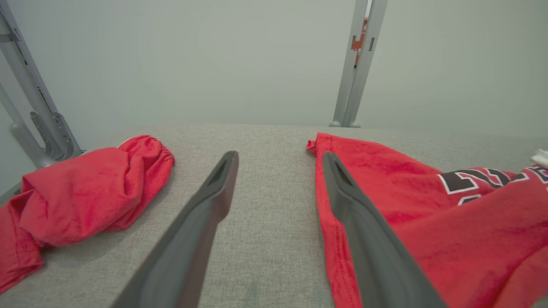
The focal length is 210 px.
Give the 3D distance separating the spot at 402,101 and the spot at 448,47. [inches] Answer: About 7.2 inches.
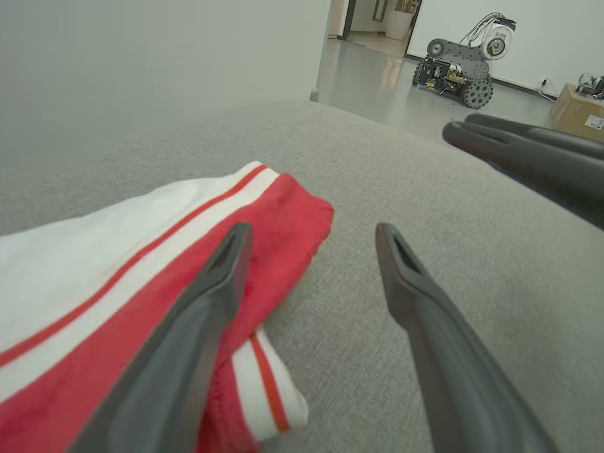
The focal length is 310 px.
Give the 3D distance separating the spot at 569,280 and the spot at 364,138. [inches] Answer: About 11.2 inches.
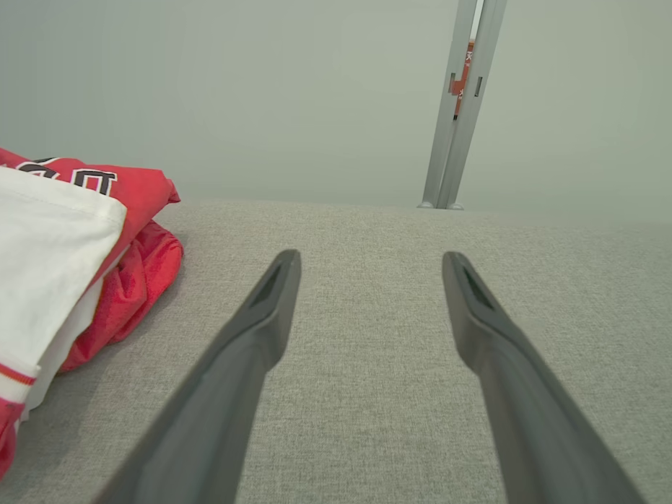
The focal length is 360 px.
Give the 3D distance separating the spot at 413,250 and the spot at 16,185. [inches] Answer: About 12.0 inches.
